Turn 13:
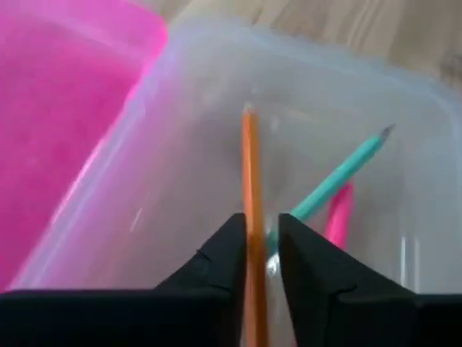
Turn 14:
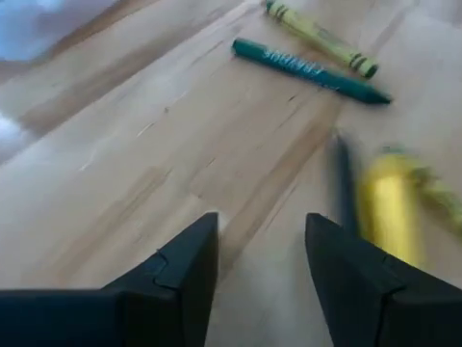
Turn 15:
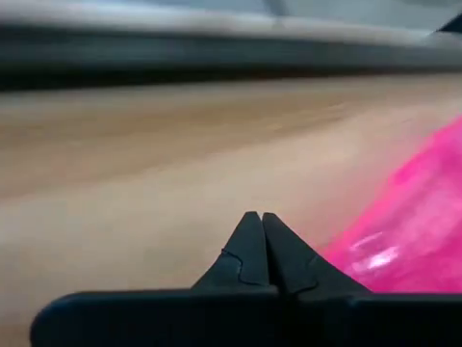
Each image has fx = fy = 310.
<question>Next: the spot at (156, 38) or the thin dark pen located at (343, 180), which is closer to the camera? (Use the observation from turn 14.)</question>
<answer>The thin dark pen located at (343, 180)</answer>
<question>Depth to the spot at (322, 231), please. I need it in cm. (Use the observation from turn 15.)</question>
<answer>About 15 centimeters</answer>
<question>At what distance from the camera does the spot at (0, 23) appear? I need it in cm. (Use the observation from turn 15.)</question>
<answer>About 12 centimeters</answer>
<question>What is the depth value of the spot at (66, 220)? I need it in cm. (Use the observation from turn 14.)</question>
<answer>About 11 centimeters</answer>
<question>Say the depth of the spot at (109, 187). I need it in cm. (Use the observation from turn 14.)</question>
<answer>About 12 centimeters</answer>
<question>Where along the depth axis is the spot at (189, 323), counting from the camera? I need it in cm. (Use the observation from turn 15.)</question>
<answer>About 3 centimeters</answer>
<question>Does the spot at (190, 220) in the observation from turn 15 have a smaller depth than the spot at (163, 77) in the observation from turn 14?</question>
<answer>Yes</answer>
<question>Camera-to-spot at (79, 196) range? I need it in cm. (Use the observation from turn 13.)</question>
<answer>About 13 centimeters</answer>
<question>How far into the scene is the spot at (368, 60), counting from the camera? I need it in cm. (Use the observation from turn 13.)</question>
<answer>About 19 centimeters</answer>
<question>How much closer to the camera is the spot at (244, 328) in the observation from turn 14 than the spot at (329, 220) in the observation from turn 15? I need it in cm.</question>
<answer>5 centimeters</answer>
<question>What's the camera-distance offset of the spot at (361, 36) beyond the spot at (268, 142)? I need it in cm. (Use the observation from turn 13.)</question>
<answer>About 5 centimeters</answer>
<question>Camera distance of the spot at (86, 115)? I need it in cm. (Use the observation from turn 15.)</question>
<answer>About 12 centimeters</answer>
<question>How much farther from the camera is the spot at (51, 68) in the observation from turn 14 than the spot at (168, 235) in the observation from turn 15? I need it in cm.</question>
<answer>4 centimeters</answer>
